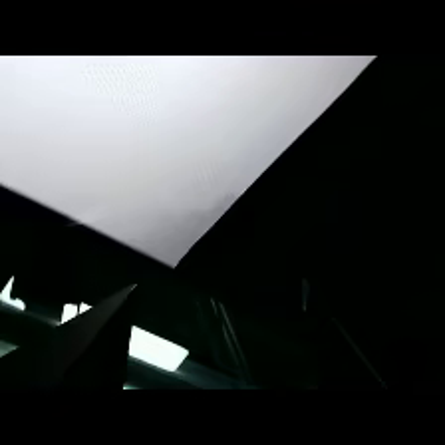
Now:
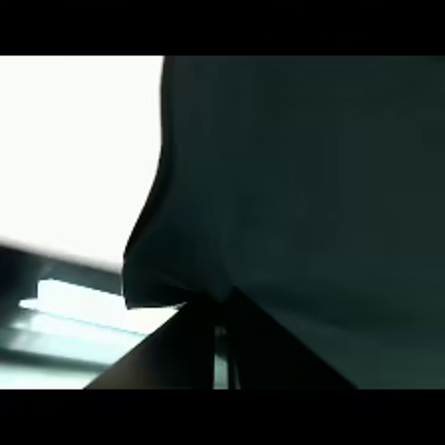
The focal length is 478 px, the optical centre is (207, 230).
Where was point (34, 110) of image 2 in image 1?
[229, 174]
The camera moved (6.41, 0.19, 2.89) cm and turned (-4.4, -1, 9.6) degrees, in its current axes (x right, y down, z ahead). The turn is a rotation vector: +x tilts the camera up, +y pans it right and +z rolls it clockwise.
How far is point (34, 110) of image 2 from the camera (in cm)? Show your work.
Match in image 1: (229, 174)
Lens distortion: small
With the camera's turn undone = (229, 174) rotated by (4.4, 1, -9.6) degrees = (225, 133)
Parallax in x = 225 - 34 = 191 px
Pixels from centre = 225 - 207 = 18 px
Depth = (focal length · move right - pixels from centre · move ahead) / parallax = (478 · 6.41 - 18 · 2.89) / 191 = (3063.98 - 52.02) / 191 = 3011.96 / 191 = 15.8 cm
